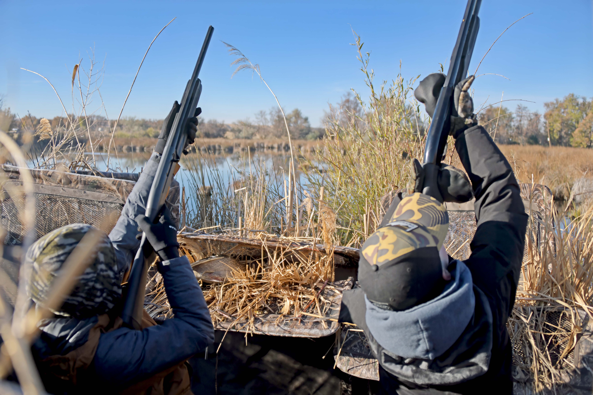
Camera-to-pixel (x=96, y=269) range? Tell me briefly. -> Roughly 40.1 in from the viewpoint.
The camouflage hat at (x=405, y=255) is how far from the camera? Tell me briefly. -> Depth: 32.2 in.
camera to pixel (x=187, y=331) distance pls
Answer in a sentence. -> Its depth is about 44.9 in.
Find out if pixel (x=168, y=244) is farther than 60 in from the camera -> no
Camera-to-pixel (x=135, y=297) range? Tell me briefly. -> Roughly 46.4 in from the viewpoint.
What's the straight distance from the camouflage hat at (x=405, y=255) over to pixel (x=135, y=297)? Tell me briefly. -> Straight line: 32.4 in.
